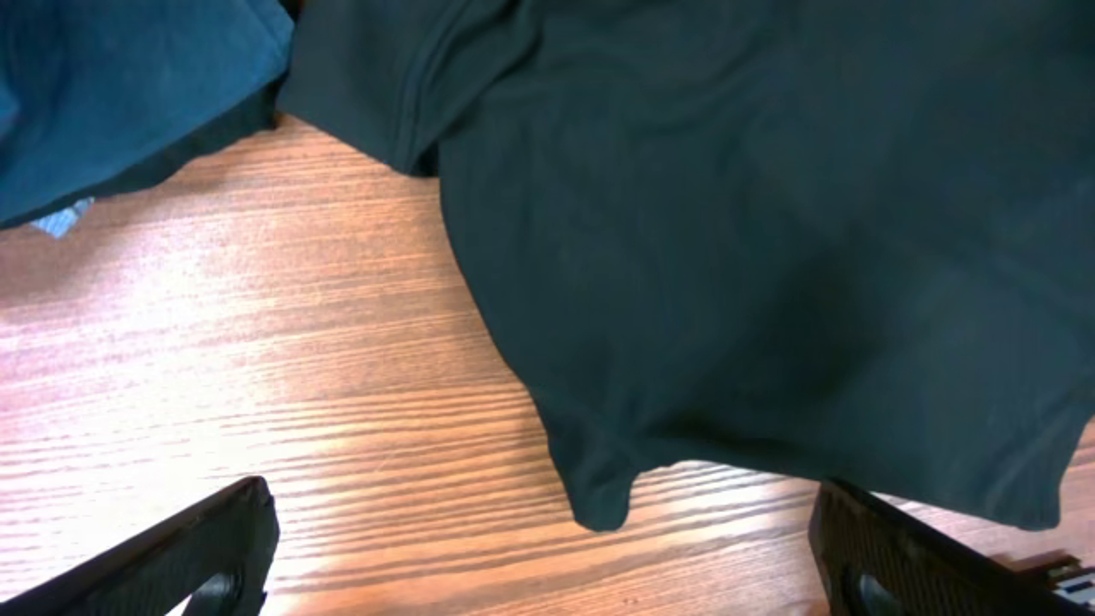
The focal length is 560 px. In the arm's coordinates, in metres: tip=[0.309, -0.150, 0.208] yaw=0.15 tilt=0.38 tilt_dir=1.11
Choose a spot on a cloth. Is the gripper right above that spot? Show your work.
Cloth: at (770, 185)
Where the gripper would land: (456, 313)
Error right in the picture ≈ 0.191 m
Error up in the picture ≈ 0.075 m
Picture right, in the arm's axes = (cos(yaw), sin(yaw)) = (cos(0.15), sin(0.15)) = (0.989, 0.149)
Picture up, in the arm's axes = (-sin(yaw), cos(yaw)) = (-0.149, 0.989)
Move = error right * picture right + error up * picture up = 0.191 * (0.989, 0.149) + 0.075 * (-0.149, 0.989) = (0.178, 0.103) m
New position = tip + move = (0.309, -0.150) + (0.178, 0.103) = (0.487, -0.047) m
Length of the move = sqrt(0.178^2 + 0.103^2) = 0.206 m
Lined up (within 0.02 m)? 0.206 >= 0.02, so no
